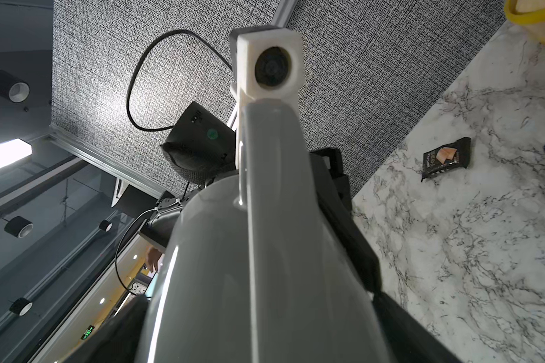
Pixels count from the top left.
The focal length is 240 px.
### Determine whether the small dark packet is narrower than 20 millimeters. Write 1 for yes and 0 for no.
0

